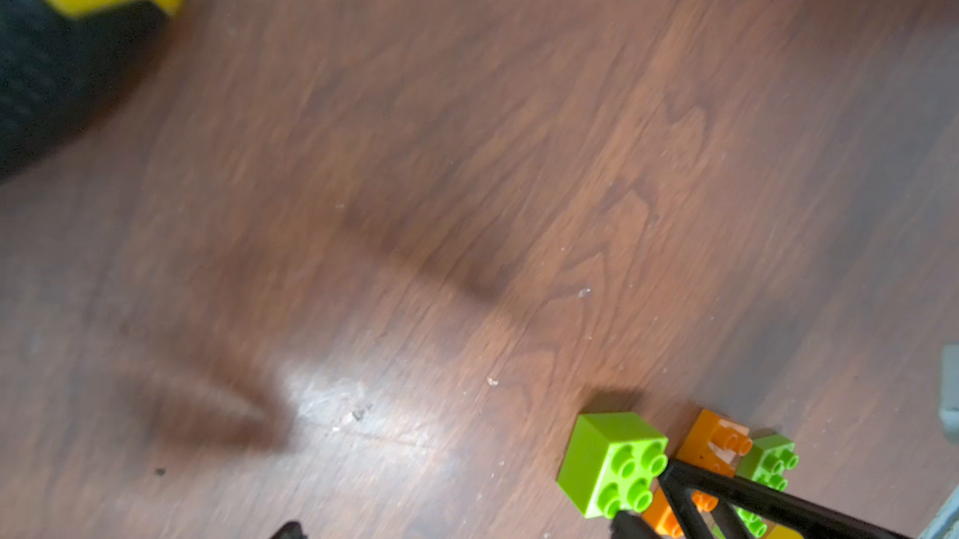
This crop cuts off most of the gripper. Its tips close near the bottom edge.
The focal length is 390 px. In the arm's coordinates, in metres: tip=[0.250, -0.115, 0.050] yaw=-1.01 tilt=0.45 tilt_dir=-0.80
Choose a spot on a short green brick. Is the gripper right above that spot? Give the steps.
Short green brick: pixel (617, 449)
Where the gripper would land: (410, 416)
Offset right in the image ≈ 0.076 m
Offset up in the image ≈ -0.024 m
Image right, in the arm's axes = (cos(yaw), sin(yaw)) = (cos(-1.01), sin(-1.01)) = (0.532, -0.847)
Image up, in the arm's axes = (-sin(yaw), cos(yaw)) = (0.847, 0.532)
Move = offset right × image right + offset up × image up = 0.076 × (0.532, -0.847) + (-0.024) × (0.847, 0.532) = (0.020, -0.077) m
Target = tip + move = (0.250, -0.115) + (0.020, -0.077) = (0.270, -0.192) m
Distance to move = √(0.020² + (-0.077)²) = 0.080 m
Lined up (within 0.02 m)? 0.080 ≥ 0.02, so no
